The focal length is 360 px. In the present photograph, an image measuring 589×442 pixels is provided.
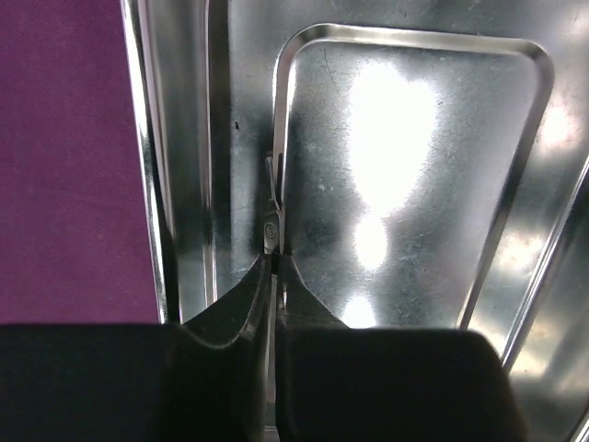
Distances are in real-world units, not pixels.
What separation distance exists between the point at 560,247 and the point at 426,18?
0.111m

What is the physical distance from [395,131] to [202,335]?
100mm

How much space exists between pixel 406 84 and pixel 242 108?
5.8 cm

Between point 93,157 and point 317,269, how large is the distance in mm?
100

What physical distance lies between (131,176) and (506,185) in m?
0.147

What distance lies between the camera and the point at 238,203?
5.68 inches

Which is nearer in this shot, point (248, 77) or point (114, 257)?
point (248, 77)

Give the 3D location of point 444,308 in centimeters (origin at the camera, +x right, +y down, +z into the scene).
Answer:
(7.1, 4.2, 16.6)

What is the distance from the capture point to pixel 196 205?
143 mm

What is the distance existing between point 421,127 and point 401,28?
0.113ft

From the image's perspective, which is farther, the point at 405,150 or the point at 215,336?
the point at 405,150

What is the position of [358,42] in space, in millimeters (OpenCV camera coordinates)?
(22, -59, 119)

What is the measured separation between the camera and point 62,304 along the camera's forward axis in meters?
0.160

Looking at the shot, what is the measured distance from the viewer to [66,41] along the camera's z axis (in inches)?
4.57

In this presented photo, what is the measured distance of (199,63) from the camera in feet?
0.400

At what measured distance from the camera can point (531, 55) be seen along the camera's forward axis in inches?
4.75

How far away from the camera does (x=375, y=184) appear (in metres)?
0.141

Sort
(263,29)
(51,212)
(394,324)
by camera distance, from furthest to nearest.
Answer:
(394,324), (51,212), (263,29)

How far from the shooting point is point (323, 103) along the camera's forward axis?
12.8 cm

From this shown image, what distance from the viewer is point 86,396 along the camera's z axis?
29 mm

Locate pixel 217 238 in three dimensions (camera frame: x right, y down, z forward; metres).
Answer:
(-0.031, 0.008, 0.151)

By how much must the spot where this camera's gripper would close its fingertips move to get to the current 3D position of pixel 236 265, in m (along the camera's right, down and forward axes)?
(-0.017, 0.001, 0.007)

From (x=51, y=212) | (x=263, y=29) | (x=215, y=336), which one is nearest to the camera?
(x=215, y=336)

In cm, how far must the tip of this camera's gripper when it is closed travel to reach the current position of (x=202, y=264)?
3.2

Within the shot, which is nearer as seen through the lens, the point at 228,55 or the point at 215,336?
the point at 215,336

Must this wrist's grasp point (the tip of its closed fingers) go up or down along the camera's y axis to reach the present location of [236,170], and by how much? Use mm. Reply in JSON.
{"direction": "up", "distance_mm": 38}

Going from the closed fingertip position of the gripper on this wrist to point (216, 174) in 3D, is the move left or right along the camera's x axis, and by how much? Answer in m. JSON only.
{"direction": "left", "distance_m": 0.023}
